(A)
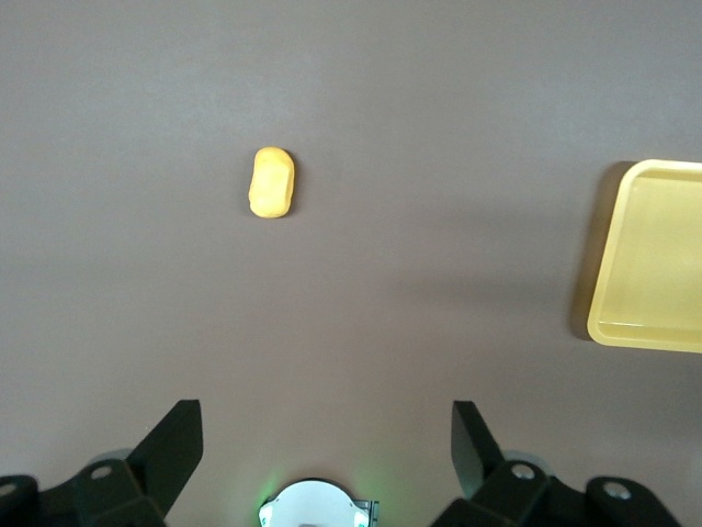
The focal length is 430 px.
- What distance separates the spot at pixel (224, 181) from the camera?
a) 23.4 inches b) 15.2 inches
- a
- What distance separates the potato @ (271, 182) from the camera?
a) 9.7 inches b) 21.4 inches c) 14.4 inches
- b
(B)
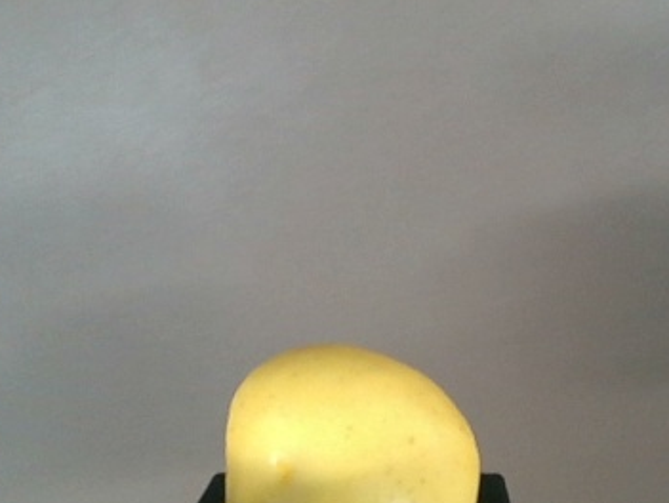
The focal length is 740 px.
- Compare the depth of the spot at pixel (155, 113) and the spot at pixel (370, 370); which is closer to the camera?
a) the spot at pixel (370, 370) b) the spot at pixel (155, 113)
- a
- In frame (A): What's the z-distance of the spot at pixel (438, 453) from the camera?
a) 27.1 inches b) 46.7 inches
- a
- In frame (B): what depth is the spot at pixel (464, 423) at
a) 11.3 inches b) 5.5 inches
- b
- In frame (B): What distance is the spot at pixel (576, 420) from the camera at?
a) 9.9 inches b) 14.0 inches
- b
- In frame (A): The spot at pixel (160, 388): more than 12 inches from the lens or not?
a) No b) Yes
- b
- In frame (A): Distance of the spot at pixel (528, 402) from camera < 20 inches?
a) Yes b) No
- b
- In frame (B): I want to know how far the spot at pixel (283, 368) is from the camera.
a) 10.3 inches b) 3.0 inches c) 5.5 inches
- c
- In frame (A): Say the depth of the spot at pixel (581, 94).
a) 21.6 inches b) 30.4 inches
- a
